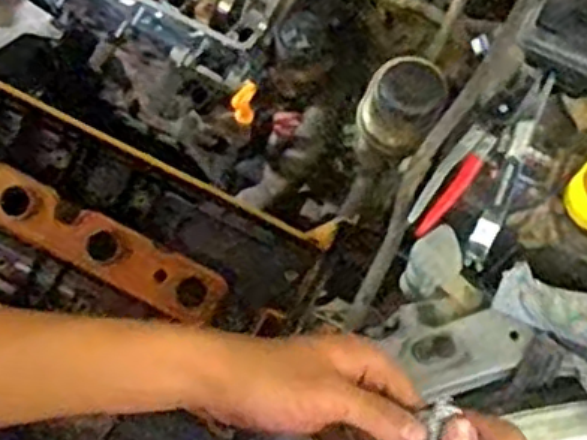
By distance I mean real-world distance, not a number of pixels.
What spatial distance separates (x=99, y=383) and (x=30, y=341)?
1.84 inches

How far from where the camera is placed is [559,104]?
918 millimetres

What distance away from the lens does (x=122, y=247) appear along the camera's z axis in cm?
76.5

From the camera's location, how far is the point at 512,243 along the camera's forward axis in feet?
2.927

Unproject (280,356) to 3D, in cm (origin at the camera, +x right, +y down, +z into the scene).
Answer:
(-0.8, 8.0, 48.9)

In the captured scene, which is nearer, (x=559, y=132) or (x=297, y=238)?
(x=297, y=238)

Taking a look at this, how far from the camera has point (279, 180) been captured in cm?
109.6

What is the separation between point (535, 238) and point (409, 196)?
134mm

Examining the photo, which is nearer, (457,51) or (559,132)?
(559,132)

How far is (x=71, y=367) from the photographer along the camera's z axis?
476mm

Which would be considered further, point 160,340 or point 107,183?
point 107,183

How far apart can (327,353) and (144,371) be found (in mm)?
107

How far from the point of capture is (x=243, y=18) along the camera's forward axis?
3.228 ft

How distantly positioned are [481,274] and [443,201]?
3.62 inches

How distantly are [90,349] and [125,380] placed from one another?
0.028m

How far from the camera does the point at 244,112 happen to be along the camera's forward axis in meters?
0.937

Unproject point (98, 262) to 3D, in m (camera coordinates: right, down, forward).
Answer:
(-0.181, 0.040, 0.765)

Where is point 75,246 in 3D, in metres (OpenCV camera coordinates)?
(-0.202, 0.024, 0.764)

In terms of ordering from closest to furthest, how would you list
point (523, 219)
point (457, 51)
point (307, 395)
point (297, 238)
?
point (307, 395) < point (297, 238) < point (523, 219) < point (457, 51)

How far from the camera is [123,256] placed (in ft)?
2.508

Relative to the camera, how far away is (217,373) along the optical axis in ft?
1.604

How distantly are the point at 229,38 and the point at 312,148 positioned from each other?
0.191m

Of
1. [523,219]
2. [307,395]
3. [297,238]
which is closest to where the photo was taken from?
[307,395]
